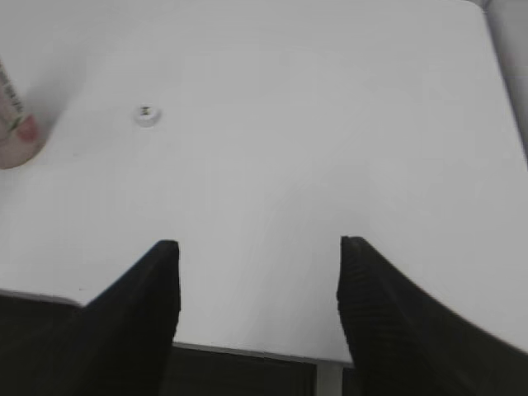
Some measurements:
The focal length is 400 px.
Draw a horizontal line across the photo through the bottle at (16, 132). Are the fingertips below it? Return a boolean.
True.
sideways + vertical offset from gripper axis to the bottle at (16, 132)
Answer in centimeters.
Move the gripper 23.8 cm left and 4.9 cm down.
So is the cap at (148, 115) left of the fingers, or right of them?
I'm going with left.
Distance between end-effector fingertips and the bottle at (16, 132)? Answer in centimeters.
About 38.4 cm.
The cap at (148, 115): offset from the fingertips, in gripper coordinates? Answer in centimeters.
The TCP reaches the cap at (148, 115) after a tool-frame translation of 12.8 cm left, 5.3 cm down and 37.6 cm forward.
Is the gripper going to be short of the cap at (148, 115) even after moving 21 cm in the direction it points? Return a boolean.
True
